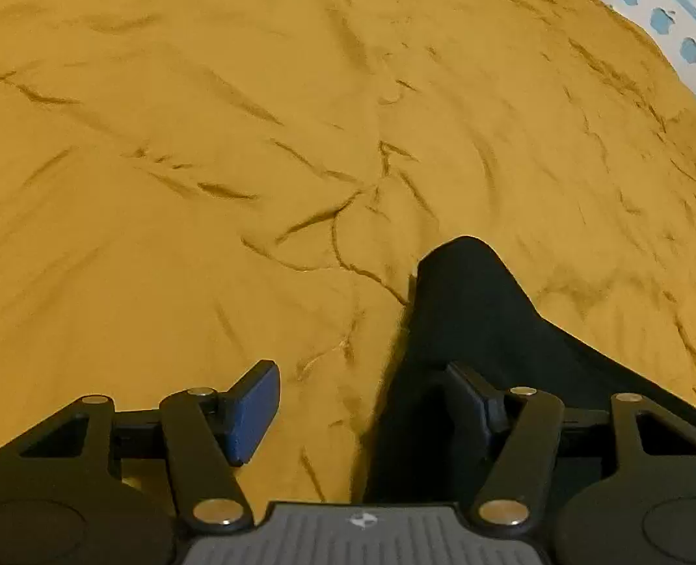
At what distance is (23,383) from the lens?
5.48 inches

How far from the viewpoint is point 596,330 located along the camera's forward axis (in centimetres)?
32.6

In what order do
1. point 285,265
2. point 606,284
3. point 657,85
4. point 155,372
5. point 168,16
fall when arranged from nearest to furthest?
point 155,372 → point 285,265 → point 168,16 → point 606,284 → point 657,85

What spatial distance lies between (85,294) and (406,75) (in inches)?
13.99

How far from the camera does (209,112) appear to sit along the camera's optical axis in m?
0.27

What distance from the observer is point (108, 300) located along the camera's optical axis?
0.17m

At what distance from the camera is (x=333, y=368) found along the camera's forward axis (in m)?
0.20

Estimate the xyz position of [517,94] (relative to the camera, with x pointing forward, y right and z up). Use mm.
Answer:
(555, 210, 233)

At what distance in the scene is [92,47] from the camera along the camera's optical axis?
0.25 m

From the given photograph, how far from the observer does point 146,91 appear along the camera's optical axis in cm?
24.9

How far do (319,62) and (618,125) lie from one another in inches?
27.12

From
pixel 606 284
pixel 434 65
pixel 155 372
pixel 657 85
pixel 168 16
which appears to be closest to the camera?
pixel 155 372

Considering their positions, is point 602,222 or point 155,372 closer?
point 155,372

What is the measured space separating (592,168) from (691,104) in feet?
3.36

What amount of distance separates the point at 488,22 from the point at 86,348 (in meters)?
0.83

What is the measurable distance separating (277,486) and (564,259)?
0.29m

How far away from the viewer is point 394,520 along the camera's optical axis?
64 millimetres

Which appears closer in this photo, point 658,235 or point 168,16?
point 168,16

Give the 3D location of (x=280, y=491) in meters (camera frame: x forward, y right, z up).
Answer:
(0.162, -0.024, -0.074)

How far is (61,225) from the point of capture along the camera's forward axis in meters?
0.18

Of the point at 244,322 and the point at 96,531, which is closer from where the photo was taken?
the point at 96,531

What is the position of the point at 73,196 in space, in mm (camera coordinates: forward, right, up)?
(189, -121, 36)

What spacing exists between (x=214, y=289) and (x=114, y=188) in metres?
0.07
